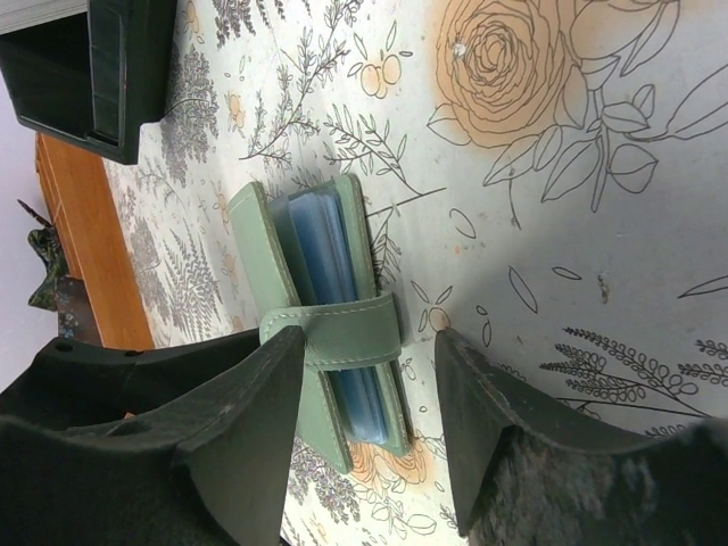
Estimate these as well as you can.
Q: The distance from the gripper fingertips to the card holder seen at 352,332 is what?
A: 9 mm
